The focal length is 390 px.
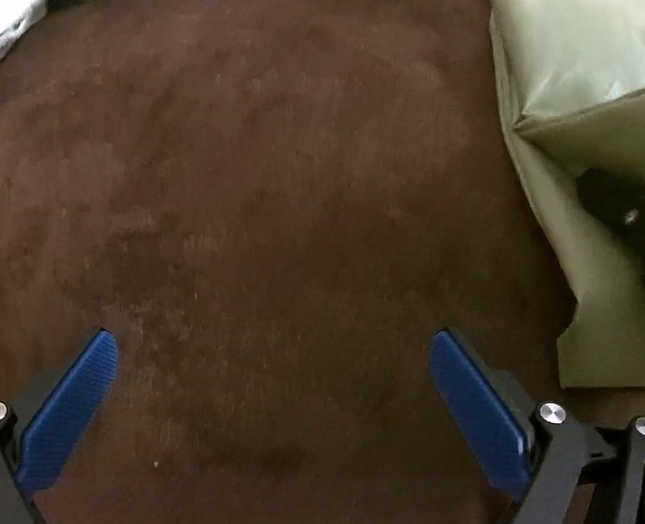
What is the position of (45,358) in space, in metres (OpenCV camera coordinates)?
(-0.113, 0.044, 0.129)

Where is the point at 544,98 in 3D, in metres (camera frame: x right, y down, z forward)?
(0.111, -0.074, 0.156)

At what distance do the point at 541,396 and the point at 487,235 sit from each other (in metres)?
0.073

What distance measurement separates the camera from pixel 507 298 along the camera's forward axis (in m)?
0.151

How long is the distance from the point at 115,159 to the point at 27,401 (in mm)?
142

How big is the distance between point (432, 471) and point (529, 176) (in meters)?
0.124

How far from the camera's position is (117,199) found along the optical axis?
0.162 meters

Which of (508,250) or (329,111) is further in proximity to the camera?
(329,111)

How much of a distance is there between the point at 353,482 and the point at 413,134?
0.156 meters

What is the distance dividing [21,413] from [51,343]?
3.42 inches

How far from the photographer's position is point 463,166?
177 millimetres

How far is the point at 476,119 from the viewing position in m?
0.191

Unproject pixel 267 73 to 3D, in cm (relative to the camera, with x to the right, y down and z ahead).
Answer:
(-2.9, -10.5, 19.9)

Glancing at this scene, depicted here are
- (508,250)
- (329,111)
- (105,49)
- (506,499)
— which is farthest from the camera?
(105,49)

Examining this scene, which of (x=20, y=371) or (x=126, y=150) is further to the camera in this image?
(x=126, y=150)

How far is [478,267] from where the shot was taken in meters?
0.156

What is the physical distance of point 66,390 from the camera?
0.074 m

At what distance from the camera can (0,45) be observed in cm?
18.8

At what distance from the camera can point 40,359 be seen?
12.9cm

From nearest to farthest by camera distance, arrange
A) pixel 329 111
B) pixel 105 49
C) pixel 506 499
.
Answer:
pixel 506 499, pixel 329 111, pixel 105 49

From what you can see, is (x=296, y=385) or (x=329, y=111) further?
(x=329, y=111)

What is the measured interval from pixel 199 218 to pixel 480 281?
0.400 ft

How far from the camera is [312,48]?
209 mm
